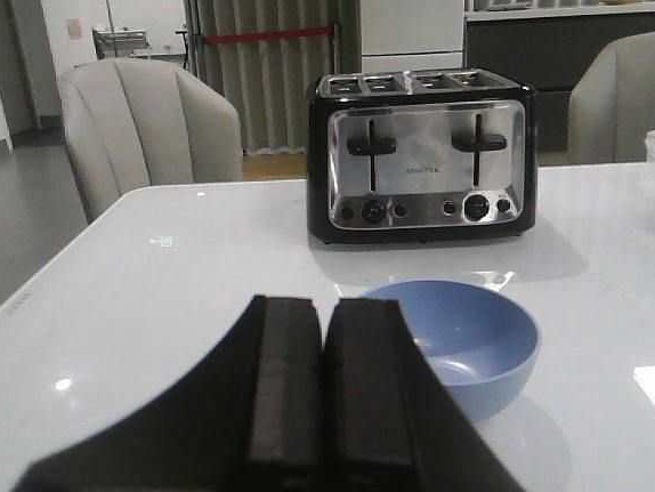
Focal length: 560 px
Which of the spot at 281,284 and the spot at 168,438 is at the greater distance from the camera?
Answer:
The spot at 281,284 lies farther out.
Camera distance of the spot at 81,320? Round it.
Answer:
About 54 cm from the camera.
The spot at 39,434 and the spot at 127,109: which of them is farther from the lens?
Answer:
the spot at 127,109
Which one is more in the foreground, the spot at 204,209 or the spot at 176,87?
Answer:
The spot at 204,209 is closer to the camera.
